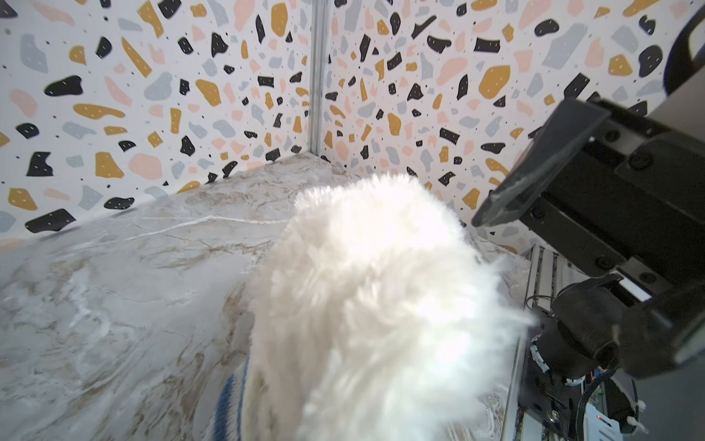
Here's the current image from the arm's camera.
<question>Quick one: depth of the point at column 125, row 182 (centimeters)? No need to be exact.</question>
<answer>51 cm</answer>
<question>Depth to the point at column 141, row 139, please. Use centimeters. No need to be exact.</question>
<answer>51 cm</answer>
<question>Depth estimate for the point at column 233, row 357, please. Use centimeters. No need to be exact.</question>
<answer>32 cm</answer>
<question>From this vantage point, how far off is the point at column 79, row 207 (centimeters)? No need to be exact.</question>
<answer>47 cm</answer>
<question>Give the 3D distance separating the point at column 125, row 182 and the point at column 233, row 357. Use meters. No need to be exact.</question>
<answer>0.44 m</answer>
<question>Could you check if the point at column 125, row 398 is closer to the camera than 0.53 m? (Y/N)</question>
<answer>Y</answer>
